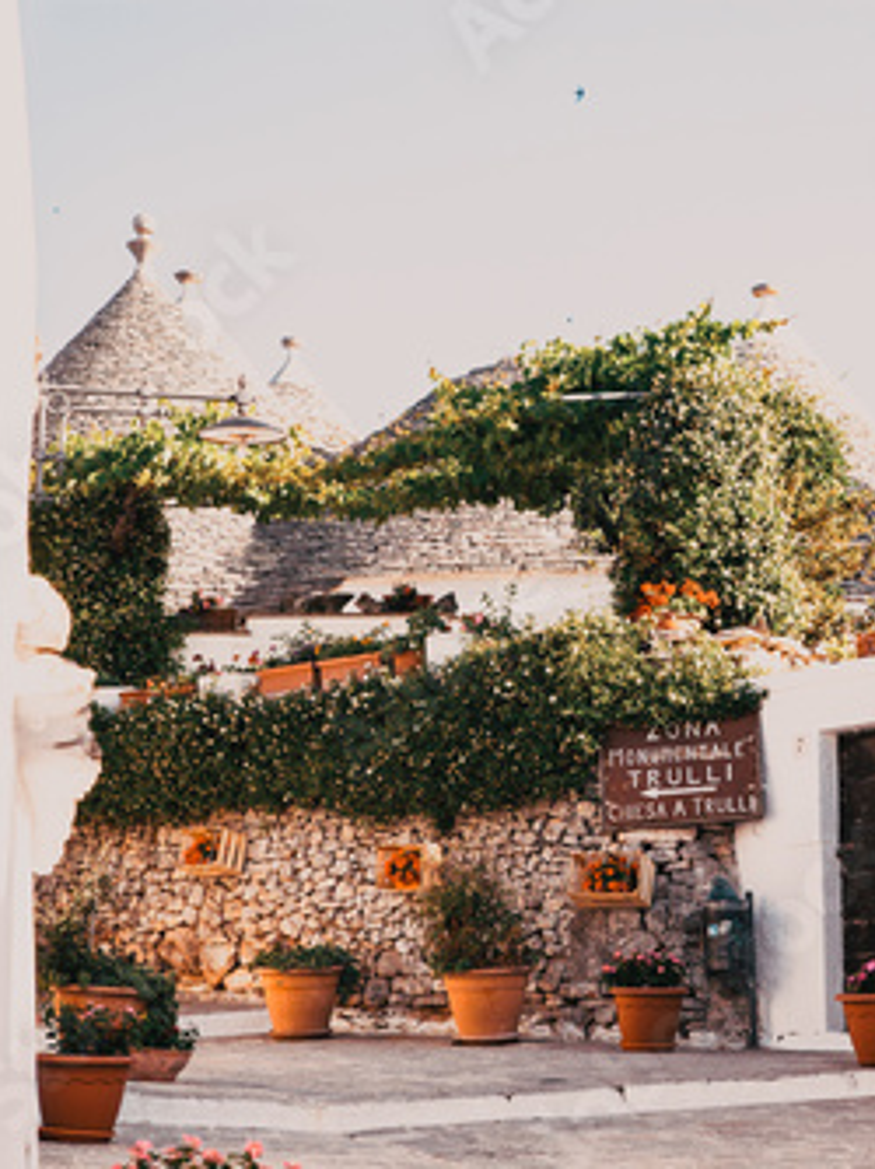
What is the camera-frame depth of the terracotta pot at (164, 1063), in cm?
1216.4
